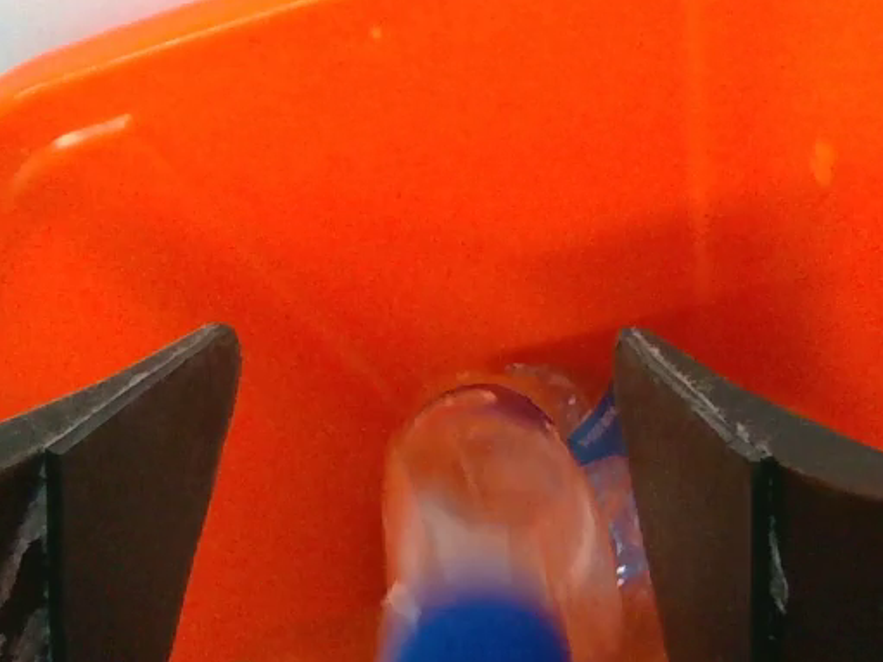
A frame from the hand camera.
Which answer, left or right, is the true side of the gripper where the blue label located at (597, 441) sits in the camera view? right
If the goal is to get the bin located at (740, 101) nearer the photo's vertical midline, should I tap its right or left side? right
